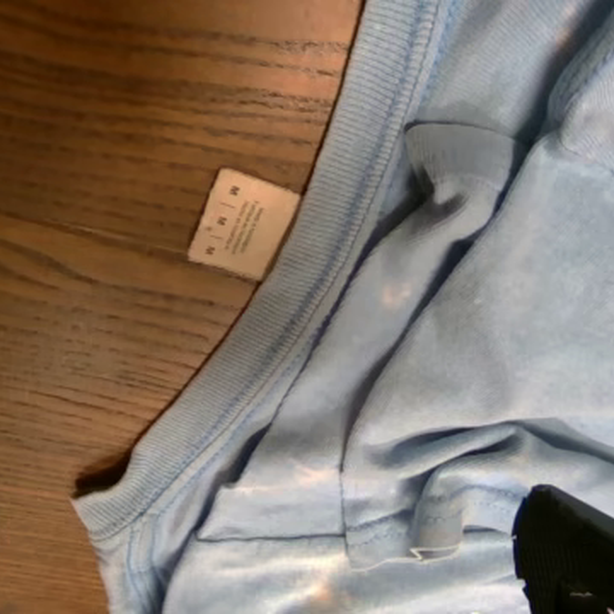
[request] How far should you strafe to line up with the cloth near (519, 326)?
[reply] 3.1 inches to the right
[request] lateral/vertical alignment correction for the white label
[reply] 0.1 inches to the left, 1.2 inches up
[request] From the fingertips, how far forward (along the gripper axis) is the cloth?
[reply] 3.0 inches
